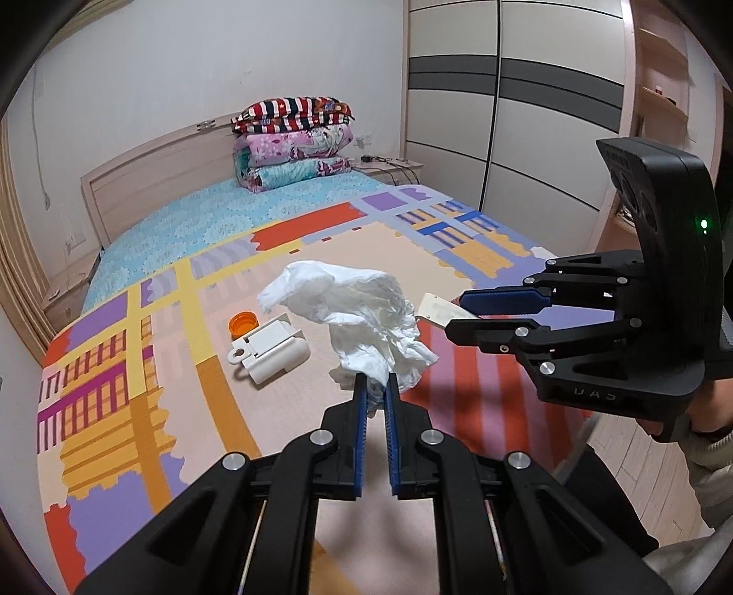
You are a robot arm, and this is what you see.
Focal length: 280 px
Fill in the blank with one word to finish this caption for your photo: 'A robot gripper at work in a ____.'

Bedroom

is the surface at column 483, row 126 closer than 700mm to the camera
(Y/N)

N

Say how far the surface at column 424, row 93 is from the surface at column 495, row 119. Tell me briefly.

Close to 674mm.

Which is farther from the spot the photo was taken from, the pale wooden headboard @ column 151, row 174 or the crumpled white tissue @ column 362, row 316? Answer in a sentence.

The pale wooden headboard is deeper.

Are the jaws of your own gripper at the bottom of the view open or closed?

Nearly closed

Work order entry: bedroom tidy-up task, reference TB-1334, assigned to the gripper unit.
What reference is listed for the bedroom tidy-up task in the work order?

TB-1334

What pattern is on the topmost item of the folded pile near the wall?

Red, white and dark stripes

